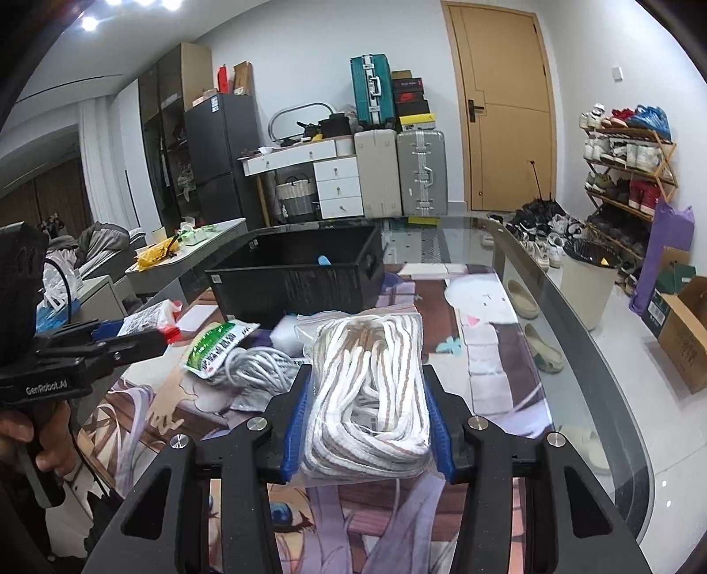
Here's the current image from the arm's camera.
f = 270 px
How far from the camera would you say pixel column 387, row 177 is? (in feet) Approx. 6.0 feet.
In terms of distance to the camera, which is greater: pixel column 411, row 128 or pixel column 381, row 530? Pixel column 411, row 128.
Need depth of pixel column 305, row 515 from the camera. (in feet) Approx. 0.4 feet.
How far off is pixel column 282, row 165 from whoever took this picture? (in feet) Approx. 6.2 feet.
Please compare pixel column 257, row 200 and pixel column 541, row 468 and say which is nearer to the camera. Pixel column 541, row 468.
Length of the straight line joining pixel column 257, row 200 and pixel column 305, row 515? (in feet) Approx. 8.5 feet.
